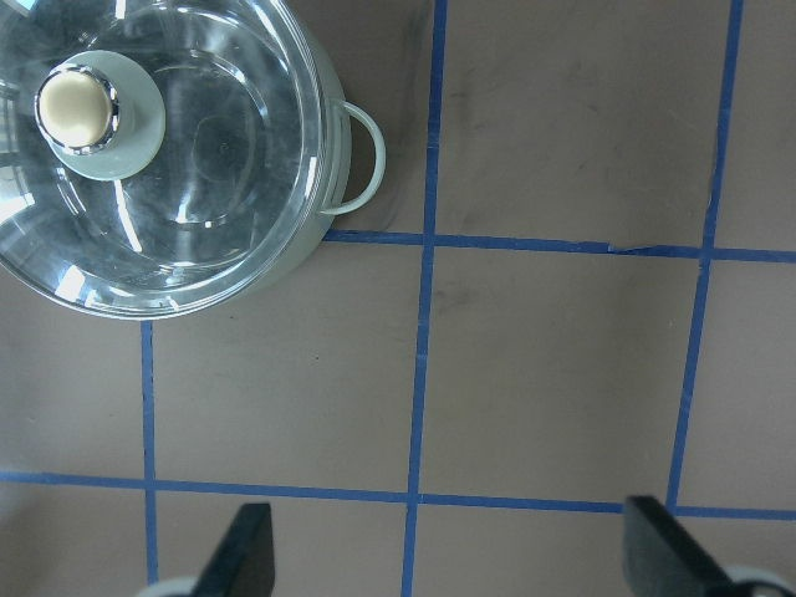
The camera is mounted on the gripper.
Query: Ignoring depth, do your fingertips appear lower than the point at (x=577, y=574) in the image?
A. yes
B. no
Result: B. no
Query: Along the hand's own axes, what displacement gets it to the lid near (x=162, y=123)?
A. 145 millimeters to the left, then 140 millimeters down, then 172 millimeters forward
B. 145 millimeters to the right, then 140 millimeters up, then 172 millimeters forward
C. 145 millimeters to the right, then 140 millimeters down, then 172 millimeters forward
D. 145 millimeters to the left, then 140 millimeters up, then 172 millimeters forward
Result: D. 145 millimeters to the left, then 140 millimeters up, then 172 millimeters forward
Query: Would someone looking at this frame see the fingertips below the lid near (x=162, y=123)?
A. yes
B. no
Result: A. yes
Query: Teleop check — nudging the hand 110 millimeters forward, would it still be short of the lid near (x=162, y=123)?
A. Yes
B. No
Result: A. Yes
